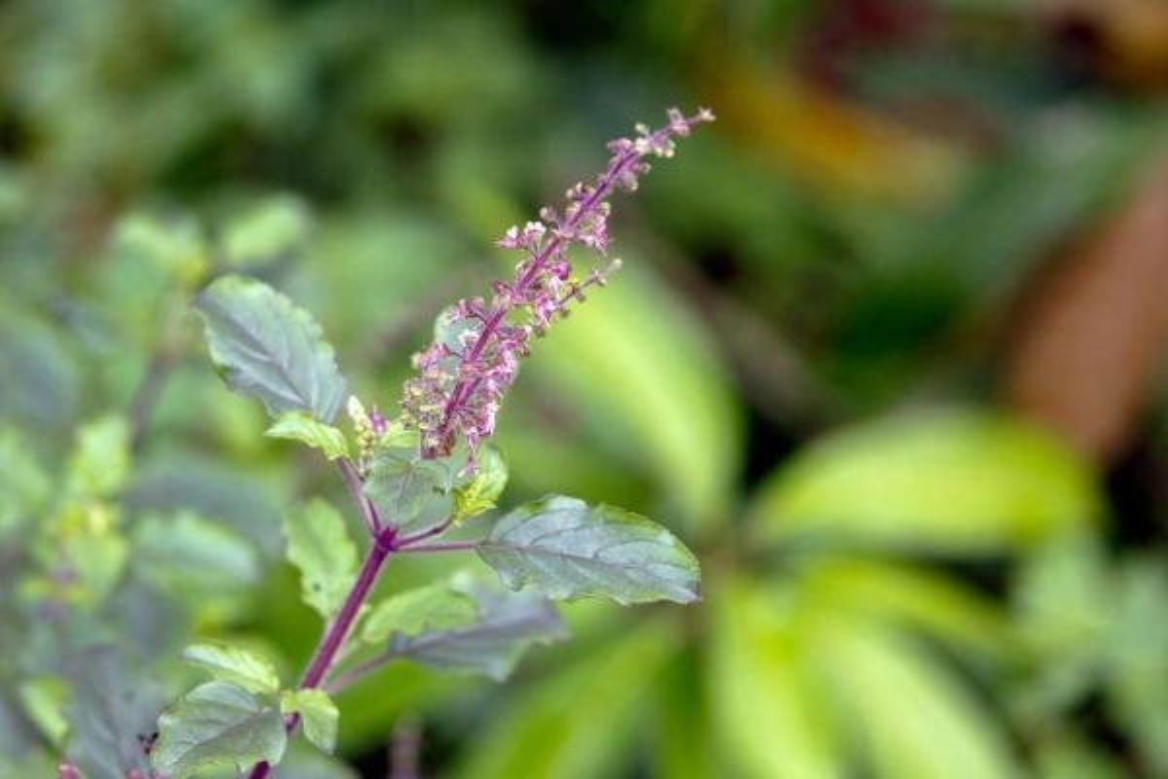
Input: Next, the distance between the purple stem near (343, 620) and the green leaf near (929, 487).
Options: 0.549 meters | 2.504 meters | 1.172 meters | 0.257 meters
Output: 0.549 meters
Input: Set the gripper width for the green leaf near (929, 487): how wide is it?
Options: 0.139 meters | 0.098 meters | 0.069 meters | 0.049 meters
Output: 0.049 meters
Input: I need to know which is nearer the camera, the green leaf near (929, 487) or the purple stem near (343, 620).
Options: the purple stem | the green leaf
Output: the purple stem
